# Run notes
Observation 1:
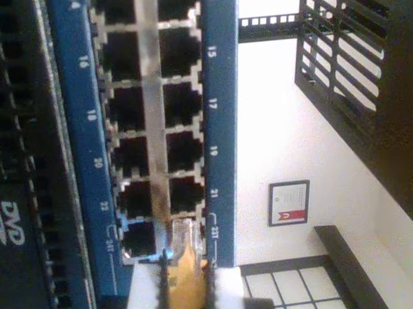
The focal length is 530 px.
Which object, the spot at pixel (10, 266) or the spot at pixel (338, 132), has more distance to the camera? the spot at pixel (338, 132)
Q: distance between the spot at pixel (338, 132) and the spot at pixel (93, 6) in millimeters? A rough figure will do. 414 mm
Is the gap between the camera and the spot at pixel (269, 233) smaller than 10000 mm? yes
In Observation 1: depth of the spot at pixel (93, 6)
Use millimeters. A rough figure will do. 125 mm
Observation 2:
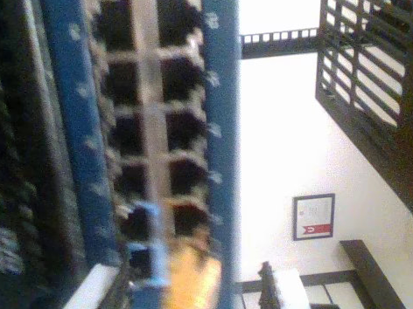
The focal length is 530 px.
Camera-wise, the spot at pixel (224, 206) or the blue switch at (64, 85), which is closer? the blue switch at (64, 85)
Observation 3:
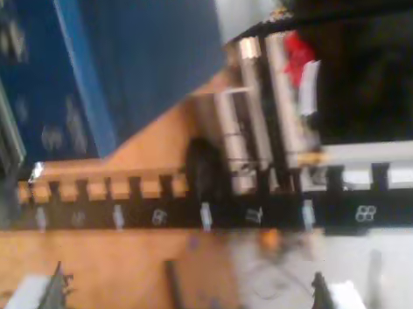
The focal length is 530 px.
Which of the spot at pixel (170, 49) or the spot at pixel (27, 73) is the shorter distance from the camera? the spot at pixel (27, 73)
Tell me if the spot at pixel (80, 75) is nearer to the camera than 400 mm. yes
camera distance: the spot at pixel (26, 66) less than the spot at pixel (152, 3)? yes
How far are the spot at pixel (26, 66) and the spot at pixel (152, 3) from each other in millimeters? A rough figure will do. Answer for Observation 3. 79 mm
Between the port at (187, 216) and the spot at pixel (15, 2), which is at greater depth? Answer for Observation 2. the port at (187, 216)
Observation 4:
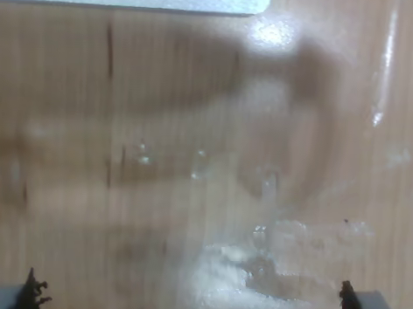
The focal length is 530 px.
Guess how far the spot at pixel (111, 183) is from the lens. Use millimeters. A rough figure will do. 180 mm
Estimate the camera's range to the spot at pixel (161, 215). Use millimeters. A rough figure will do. 185 mm
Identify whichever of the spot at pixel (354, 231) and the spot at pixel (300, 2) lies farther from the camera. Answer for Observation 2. the spot at pixel (354, 231)
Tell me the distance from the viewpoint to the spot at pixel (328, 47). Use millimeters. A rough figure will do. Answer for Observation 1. 535 mm
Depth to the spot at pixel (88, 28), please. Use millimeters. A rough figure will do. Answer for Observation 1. 126 mm
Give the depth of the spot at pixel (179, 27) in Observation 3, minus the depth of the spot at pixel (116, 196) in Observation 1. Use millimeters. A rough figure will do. 161 mm
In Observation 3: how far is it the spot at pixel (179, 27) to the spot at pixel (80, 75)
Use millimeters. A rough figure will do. 98 mm
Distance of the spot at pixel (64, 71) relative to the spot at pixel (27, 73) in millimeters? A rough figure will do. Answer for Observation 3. 21 mm
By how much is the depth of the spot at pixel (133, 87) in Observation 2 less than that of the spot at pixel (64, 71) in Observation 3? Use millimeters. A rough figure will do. 106 mm
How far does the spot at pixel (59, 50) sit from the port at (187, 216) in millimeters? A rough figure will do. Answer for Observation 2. 59 mm
